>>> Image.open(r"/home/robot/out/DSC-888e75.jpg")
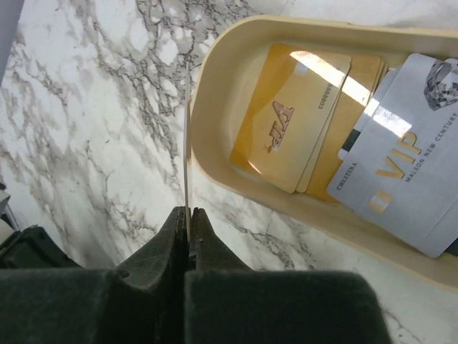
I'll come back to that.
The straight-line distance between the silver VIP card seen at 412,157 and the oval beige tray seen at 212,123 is five inches.
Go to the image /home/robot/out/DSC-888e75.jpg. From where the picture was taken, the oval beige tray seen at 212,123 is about nine inches away.
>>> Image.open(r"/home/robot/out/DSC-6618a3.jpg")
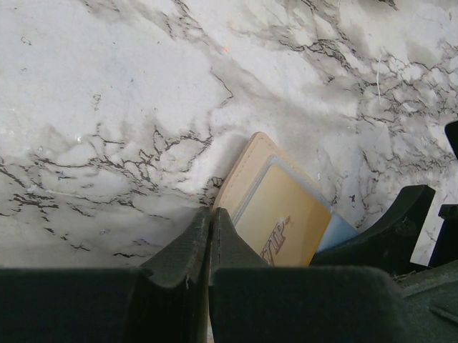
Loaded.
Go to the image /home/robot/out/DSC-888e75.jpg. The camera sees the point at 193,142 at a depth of eight inches.
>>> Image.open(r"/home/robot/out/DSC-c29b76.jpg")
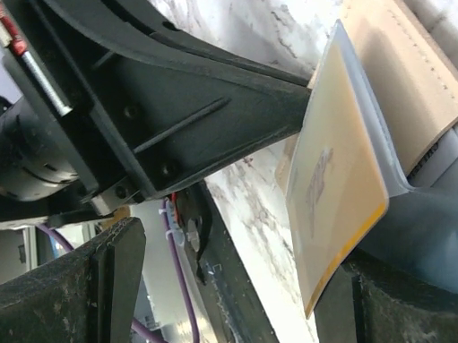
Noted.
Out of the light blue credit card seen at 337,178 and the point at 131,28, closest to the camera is the light blue credit card seen at 337,178.
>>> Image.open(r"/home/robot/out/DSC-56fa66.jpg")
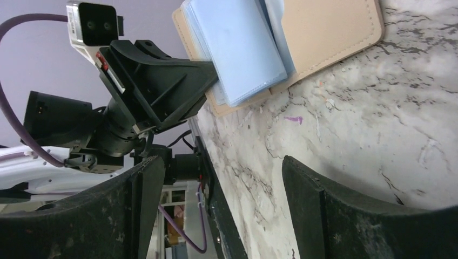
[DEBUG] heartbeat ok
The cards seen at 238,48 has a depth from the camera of seven inches.
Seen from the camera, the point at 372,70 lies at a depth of four inches.
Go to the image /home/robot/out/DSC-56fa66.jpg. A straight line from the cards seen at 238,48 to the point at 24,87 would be twenty-nine inches long.
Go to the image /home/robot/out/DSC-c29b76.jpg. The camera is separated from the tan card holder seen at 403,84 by four inches.
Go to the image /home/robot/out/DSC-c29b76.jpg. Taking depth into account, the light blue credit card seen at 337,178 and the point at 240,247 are seven inches apart.
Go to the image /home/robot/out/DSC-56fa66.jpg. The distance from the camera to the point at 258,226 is ten inches.
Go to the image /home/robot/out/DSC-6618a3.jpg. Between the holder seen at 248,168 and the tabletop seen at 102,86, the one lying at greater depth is the holder.
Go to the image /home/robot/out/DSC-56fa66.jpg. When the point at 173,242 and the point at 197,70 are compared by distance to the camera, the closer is the point at 197,70.
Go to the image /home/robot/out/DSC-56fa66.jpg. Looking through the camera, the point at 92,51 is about nine inches away.
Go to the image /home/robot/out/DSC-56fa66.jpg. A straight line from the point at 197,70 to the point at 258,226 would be seven inches long.
